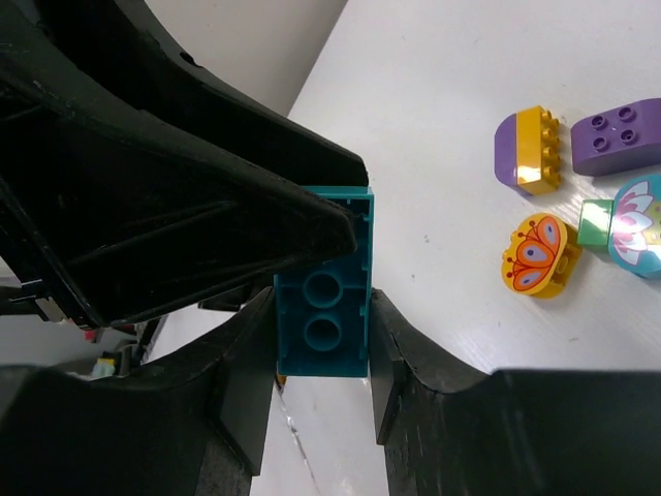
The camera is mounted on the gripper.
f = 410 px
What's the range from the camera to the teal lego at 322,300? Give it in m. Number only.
0.136
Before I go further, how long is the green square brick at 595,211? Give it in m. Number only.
0.035
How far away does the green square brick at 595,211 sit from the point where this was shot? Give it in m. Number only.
0.272
